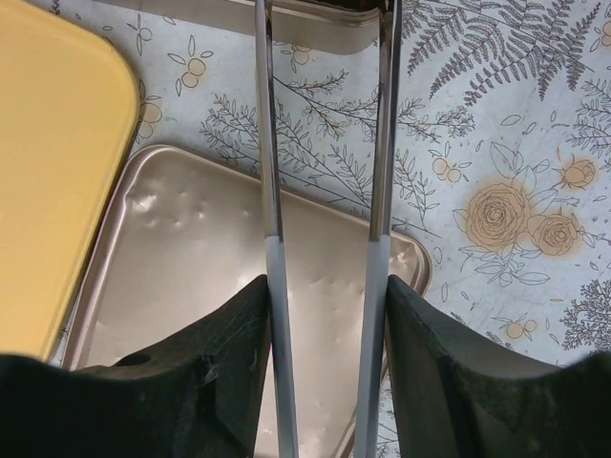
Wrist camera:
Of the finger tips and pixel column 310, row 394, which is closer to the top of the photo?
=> The finger tips are nearer the top of the photo than pixel column 310, row 394.
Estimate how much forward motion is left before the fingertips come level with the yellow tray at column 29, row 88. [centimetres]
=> Approximately 12.2 cm.
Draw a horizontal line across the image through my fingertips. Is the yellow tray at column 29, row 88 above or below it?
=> The yellow tray at column 29, row 88 appears above the fingertips in the image.
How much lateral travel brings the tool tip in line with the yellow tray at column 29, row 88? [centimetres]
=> Something like 16.3 cm left.
